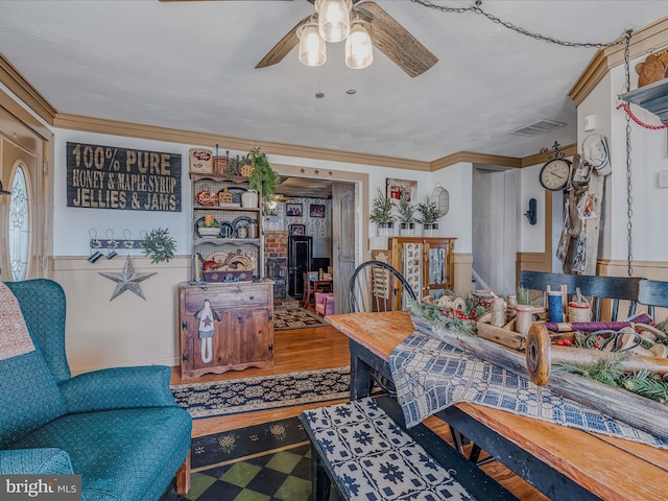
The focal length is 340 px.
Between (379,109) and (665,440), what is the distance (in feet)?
9.24

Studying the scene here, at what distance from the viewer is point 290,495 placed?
1.62 m

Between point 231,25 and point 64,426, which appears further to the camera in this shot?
point 231,25

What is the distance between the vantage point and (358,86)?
2.54 meters

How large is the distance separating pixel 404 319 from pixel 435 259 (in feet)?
9.03

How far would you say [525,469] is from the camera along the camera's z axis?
0.74 meters

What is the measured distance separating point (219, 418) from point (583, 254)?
2.78 meters

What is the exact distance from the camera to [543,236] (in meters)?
4.41

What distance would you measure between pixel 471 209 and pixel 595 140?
216cm

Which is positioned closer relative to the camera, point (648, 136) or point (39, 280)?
point (39, 280)

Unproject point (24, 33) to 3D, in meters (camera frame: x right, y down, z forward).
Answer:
(-1.75, -1.22, 1.93)

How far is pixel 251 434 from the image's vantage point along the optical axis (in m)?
2.14

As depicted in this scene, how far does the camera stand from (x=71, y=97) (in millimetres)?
2770

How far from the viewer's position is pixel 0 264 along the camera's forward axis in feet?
7.29

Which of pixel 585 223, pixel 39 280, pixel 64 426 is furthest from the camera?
pixel 585 223

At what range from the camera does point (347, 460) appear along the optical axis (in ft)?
3.65

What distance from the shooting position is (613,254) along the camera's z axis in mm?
2178

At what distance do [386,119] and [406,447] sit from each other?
2794mm

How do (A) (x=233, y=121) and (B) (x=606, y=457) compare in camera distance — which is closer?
(B) (x=606, y=457)

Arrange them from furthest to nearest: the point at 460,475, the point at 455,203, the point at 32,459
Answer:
the point at 455,203, the point at 460,475, the point at 32,459

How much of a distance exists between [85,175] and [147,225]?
683 millimetres

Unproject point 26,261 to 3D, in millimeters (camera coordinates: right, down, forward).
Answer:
(-2429, 87, 2701)

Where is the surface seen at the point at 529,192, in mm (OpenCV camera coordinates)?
(2617, -775, 4570)
